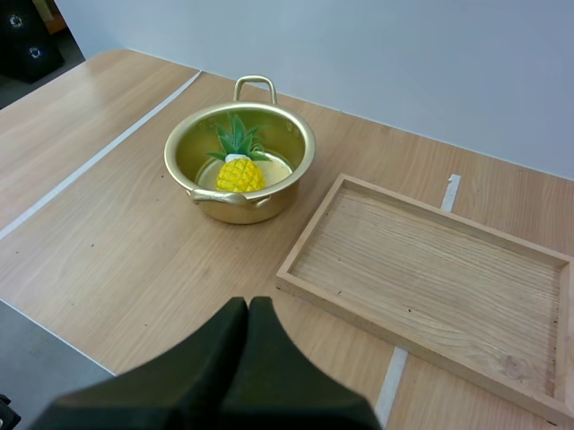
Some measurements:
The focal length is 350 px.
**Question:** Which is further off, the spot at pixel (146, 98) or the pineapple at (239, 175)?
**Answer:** the spot at pixel (146, 98)

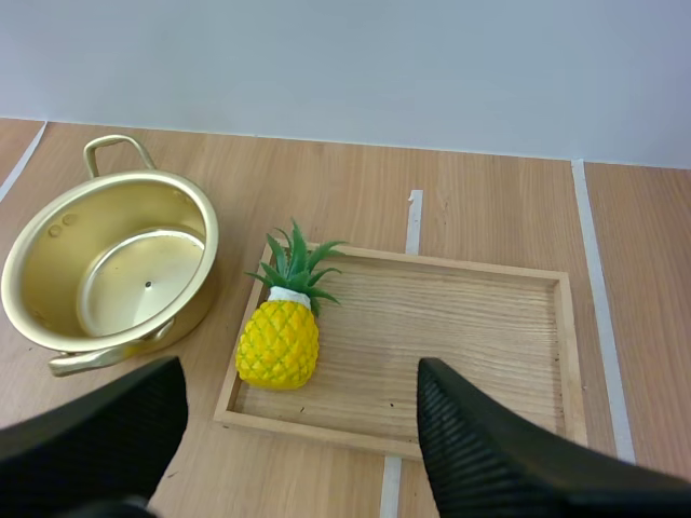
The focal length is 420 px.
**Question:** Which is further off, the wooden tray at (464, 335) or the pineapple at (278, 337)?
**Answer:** the wooden tray

